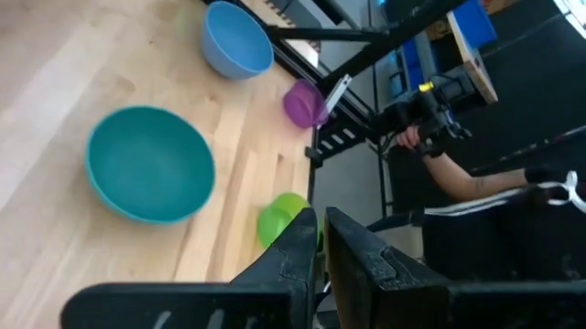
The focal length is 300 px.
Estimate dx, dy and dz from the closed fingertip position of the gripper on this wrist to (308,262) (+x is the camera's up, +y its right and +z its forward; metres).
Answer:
(-0.002, -0.007, -0.045)

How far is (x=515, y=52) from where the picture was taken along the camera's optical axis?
2.419 metres

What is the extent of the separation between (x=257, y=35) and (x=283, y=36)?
99 millimetres

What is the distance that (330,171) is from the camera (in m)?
1.927

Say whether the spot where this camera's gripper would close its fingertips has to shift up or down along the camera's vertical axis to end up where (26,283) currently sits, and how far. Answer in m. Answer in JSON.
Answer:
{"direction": "down", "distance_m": 0.092}

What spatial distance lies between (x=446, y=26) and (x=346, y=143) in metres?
2.595

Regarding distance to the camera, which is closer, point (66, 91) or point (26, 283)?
point (26, 283)

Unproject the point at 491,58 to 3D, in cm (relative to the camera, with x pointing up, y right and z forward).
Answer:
(95.0, 169.3, 254.2)

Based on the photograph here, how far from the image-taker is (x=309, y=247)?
0.072m

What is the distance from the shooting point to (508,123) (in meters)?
2.146

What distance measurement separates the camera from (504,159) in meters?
2.040

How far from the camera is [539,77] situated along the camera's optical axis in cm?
218.5

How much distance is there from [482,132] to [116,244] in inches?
98.93

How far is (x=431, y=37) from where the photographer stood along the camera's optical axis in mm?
2889

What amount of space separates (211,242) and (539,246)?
2.110 feet

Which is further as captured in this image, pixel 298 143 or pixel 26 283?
pixel 298 143

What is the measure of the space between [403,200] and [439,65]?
135.0 centimetres

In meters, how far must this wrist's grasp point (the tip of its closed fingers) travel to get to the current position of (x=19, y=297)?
0.330

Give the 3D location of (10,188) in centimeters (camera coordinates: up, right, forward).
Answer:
(-2.1, -28.7, 29.5)

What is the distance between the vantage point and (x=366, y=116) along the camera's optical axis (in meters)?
0.903

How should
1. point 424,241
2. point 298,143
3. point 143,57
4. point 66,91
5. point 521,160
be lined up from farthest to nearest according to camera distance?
point 521,160 → point 424,241 → point 298,143 → point 143,57 → point 66,91

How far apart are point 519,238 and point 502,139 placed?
6.009 ft

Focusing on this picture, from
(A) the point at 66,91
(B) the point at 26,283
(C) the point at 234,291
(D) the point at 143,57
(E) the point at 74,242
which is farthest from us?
(D) the point at 143,57

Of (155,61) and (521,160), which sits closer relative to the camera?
(155,61)

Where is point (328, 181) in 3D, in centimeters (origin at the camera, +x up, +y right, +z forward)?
(-8.8, 20.4, 186.9)

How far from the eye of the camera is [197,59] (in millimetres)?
535

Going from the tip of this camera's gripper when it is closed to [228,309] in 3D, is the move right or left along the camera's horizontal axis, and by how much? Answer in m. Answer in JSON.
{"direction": "left", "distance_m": 0.018}
